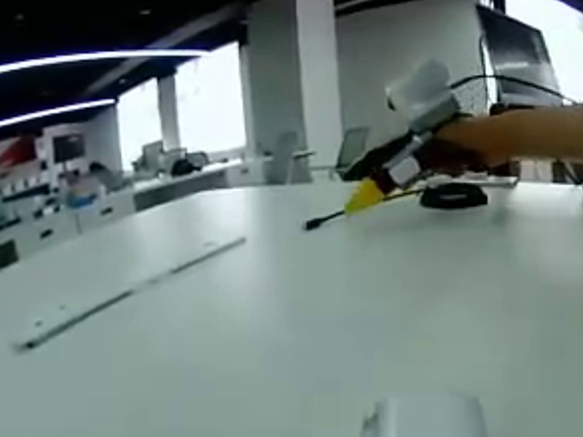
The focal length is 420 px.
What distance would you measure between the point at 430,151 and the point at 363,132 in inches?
123.72

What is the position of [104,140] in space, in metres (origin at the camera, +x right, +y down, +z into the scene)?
(-3.642, -1.594, 7.390)

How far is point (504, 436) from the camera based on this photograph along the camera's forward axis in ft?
0.401

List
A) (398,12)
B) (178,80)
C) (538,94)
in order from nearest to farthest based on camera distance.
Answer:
1. (538,94)
2. (398,12)
3. (178,80)

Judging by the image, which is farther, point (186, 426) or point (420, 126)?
point (420, 126)

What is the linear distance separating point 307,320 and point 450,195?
0.369m

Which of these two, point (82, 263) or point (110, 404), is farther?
point (82, 263)

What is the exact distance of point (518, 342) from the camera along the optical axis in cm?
18.2

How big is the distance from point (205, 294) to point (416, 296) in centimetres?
17.3

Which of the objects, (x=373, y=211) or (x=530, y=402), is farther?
(x=373, y=211)

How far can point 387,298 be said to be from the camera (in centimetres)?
26.8

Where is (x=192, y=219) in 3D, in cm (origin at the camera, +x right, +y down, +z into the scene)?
(-18.1, -0.3, 74.9)

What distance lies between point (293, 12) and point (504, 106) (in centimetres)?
386.4

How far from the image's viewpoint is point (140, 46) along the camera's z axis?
5440 mm

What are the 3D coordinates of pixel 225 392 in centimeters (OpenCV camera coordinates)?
(-3.6, 8.2, 19.4)

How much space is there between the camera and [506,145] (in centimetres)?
42.4

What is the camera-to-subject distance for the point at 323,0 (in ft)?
14.453

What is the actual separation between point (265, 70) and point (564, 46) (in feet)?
10.516

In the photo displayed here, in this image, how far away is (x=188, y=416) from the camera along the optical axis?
0.584 ft

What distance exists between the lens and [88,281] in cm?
46.6

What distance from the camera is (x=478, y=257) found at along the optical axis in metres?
0.320

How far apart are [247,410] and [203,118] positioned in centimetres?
679.2

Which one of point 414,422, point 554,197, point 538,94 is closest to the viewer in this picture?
point 414,422
